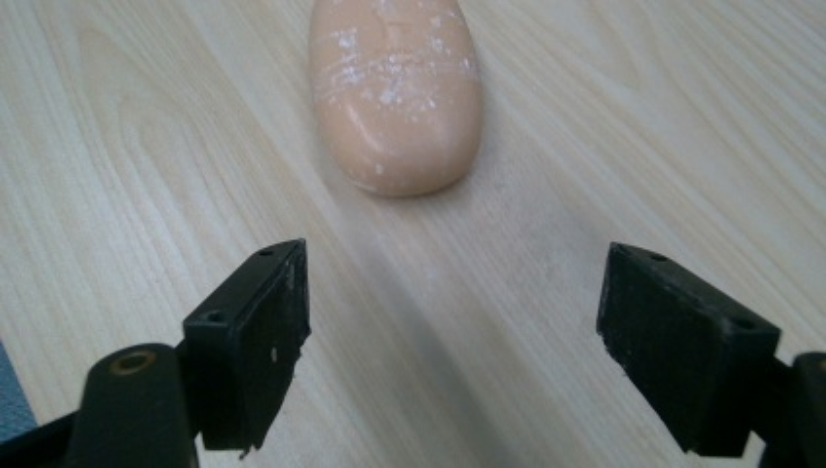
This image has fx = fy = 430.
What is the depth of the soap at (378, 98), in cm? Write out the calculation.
True size: about 5.6 cm
Edge pixels: (312, 98), (482, 98)
Size in pixels = 482 - 312 = 170 px
Distance = focal length * true size / size in pixels = 430 * 5.6 / 170 = 14.2 cm
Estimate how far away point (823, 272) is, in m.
0.15
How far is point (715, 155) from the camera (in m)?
0.16
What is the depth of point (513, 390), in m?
0.14
